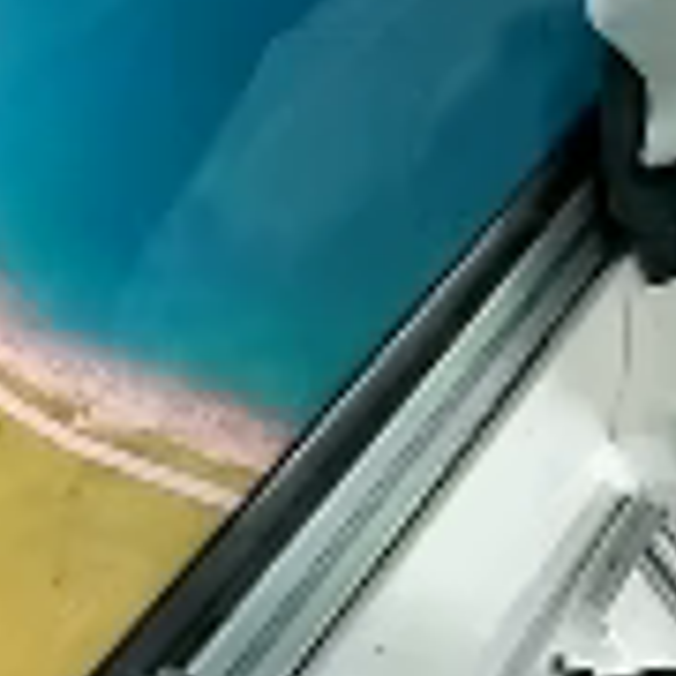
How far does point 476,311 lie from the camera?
900 millimetres

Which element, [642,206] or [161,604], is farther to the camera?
[642,206]

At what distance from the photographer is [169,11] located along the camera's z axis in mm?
813

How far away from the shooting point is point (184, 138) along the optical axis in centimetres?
79.6

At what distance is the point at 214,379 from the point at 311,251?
0.316ft

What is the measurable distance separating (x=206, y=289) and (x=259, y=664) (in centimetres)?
16.2

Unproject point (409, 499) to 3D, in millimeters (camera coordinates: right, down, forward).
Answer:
(32, 74, 828)

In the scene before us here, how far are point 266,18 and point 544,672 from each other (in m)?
0.328

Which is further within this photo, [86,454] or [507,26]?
[507,26]

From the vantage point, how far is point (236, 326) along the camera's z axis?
0.783 meters

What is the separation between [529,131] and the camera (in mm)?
977

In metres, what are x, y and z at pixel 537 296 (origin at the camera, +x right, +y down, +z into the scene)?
(0.100, -0.020, 0.939)

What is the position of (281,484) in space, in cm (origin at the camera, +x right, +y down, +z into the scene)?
(-2.4, 6.3, 77.5)

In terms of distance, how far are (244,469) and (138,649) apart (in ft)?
0.335

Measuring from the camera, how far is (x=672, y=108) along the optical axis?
3.212ft

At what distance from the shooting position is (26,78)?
2.431 ft

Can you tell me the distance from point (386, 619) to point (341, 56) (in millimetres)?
275

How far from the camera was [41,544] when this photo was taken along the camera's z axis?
0.675 meters

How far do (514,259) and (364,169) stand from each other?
105 mm

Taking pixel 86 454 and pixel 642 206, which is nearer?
pixel 86 454

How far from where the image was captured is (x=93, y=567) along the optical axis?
69.0 centimetres
